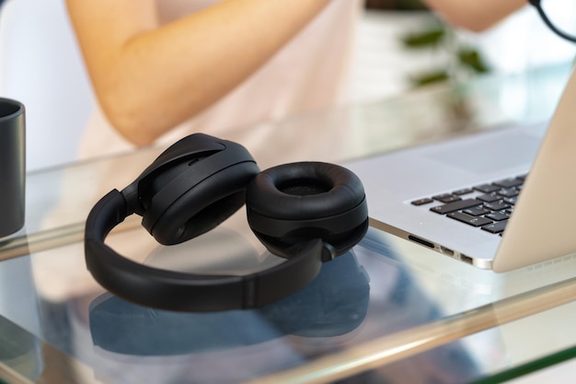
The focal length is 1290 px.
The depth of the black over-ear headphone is 932mm.
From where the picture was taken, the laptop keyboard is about 1035mm away.
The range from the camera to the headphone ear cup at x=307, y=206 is 892mm.
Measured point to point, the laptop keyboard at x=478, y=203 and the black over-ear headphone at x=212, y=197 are 233mm apart.
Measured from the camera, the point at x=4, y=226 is 1021mm away.
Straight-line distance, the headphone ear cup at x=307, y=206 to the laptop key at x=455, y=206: 184mm.
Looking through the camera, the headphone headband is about 837mm away.
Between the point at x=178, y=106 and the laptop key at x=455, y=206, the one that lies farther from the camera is the point at x=178, y=106.
